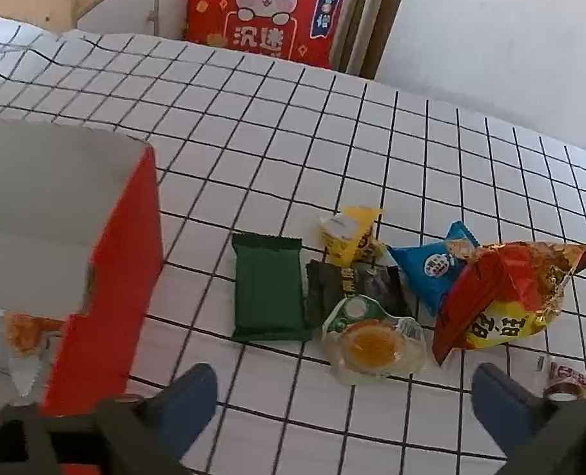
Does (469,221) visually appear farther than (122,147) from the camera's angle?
Yes

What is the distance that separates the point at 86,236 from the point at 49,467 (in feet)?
0.95

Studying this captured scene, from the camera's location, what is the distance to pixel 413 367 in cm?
29.2

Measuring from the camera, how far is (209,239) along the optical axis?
1.203 feet

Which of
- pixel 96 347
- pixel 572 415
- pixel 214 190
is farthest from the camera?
pixel 214 190

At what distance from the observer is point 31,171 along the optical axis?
298 mm

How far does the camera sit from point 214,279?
34.3 cm

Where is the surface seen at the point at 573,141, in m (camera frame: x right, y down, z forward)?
(0.789, -0.283, 1.187)

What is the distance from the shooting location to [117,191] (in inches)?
11.84

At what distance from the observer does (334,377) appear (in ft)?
0.99

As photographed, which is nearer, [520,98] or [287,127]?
[287,127]

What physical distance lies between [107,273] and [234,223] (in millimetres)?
160

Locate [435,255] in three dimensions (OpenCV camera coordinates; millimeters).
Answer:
(101, 13, 334)

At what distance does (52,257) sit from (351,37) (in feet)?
3.00

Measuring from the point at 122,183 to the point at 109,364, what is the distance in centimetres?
11.5

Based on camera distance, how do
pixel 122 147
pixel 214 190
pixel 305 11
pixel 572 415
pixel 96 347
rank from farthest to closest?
1. pixel 305 11
2. pixel 214 190
3. pixel 122 147
4. pixel 96 347
5. pixel 572 415

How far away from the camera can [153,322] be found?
314mm

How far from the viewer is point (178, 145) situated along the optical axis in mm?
436

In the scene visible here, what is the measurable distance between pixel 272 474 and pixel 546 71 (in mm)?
1185

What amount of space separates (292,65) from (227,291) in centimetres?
33.2

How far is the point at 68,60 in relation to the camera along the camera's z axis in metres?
0.52

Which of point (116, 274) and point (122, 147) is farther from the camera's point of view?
point (122, 147)

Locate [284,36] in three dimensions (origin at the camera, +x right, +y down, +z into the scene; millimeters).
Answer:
(-25, -430, 970)
